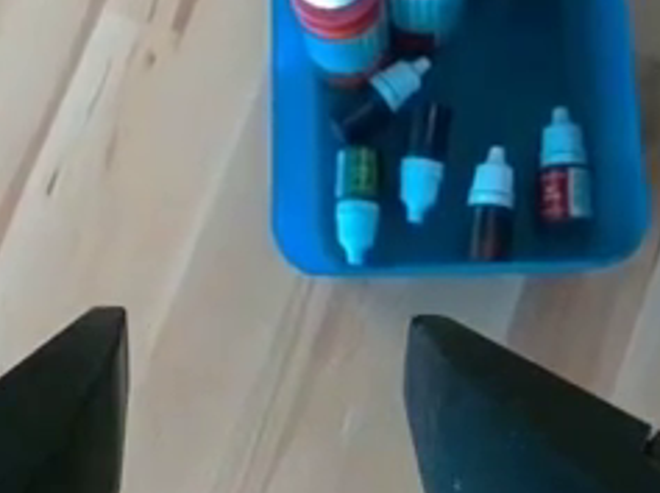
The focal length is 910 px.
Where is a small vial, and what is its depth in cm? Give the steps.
Position in the image: (357, 165)
Endpoints: (356, 146), (356, 263)
Size in pixels = 263 - 146 = 117 px
Physical size ≈ 4.8 cm
Distance from the camera = focal length * physical size / size in pixels = 910 * 4.8 / 117 = 37.3 cm
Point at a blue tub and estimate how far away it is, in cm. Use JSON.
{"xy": [538, 54], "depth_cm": 37.8}
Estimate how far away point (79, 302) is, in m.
0.406
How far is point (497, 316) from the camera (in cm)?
36.3
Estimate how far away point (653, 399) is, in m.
0.343
